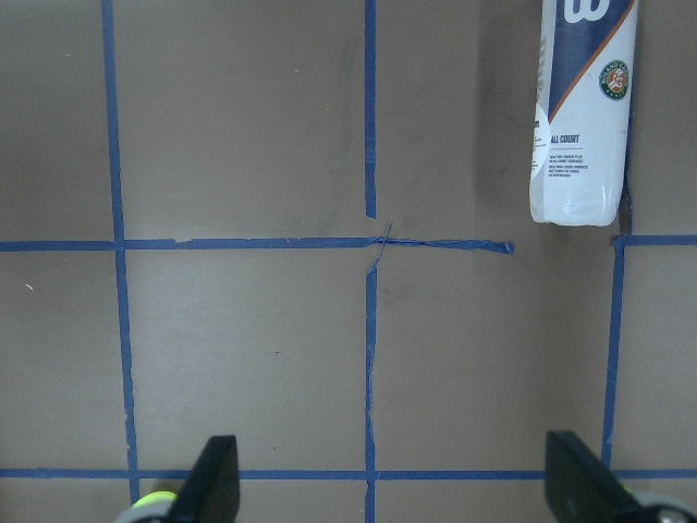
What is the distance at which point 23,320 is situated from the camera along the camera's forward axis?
501mm

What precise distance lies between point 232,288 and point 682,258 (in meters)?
0.434

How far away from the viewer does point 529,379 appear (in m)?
0.499

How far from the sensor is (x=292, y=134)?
0.474 metres

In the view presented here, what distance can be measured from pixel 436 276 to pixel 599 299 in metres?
0.160

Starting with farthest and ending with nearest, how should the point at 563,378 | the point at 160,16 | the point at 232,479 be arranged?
the point at 563,378, the point at 160,16, the point at 232,479

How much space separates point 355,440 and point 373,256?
0.188 meters

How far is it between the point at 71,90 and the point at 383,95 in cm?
29.3

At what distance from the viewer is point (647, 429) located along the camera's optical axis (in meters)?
0.503

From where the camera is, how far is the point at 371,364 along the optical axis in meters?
0.500

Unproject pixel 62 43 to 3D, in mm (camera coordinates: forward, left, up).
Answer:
(468, 267, 205)

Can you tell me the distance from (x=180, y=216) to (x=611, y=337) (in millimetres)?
434

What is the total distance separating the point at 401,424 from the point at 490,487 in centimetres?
11.3

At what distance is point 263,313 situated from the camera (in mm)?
496

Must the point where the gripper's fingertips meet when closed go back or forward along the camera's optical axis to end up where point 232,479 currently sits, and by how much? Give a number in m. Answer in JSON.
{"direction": "back", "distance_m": 0.021}

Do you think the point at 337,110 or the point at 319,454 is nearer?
the point at 337,110

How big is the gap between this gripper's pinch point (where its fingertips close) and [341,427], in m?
0.365

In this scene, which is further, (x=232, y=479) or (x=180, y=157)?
(x=180, y=157)

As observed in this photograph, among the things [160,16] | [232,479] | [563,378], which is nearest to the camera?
[232,479]

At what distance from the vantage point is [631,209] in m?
0.478

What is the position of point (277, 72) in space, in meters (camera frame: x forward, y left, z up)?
(0.467, 0.067, 0.177)

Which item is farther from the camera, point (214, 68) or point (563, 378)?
point (563, 378)

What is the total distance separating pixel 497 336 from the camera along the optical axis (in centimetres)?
49.4

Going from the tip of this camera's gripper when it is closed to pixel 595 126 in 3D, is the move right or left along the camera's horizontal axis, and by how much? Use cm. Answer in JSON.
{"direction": "right", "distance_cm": 18.4}

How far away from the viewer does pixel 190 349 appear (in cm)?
50.2

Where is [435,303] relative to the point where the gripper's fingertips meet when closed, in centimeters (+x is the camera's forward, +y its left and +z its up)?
(33.1, -7.1, 1.9)

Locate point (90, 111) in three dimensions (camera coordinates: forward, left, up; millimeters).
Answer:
(475, 244, 143)
